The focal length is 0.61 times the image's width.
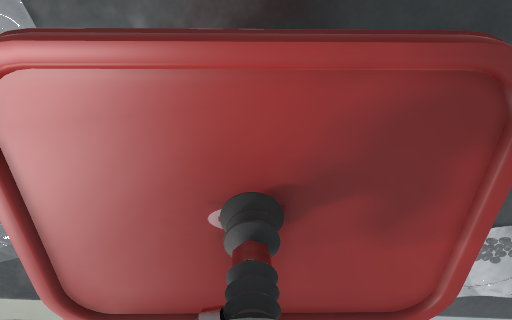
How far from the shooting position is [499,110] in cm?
10.2

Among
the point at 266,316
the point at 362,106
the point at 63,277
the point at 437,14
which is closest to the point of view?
the point at 266,316

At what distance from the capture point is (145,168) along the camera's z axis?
0.11m

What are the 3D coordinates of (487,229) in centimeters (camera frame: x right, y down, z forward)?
(8.8, 2.7, 12.1)

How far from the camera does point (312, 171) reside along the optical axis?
0.11m

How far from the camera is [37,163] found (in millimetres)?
110

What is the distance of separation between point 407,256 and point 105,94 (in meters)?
0.13

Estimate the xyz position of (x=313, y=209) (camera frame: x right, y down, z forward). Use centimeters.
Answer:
(2.2, 1.9, 12.1)

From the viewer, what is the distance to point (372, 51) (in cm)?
8.8

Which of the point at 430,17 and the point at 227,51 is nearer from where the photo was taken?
the point at 227,51

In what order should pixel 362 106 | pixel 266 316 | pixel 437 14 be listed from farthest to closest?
pixel 437 14 > pixel 362 106 > pixel 266 316

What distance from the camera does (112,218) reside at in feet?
0.40

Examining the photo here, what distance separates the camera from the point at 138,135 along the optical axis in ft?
0.34

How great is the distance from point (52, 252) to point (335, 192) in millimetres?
116

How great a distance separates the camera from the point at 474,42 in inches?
3.45

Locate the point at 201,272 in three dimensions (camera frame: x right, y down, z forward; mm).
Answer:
(-24, 49, 137)

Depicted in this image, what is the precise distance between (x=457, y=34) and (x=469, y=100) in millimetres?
21

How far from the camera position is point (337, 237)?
0.13 metres

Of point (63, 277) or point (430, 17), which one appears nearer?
point (63, 277)

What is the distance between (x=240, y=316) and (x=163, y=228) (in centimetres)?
5.7

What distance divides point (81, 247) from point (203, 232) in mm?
51
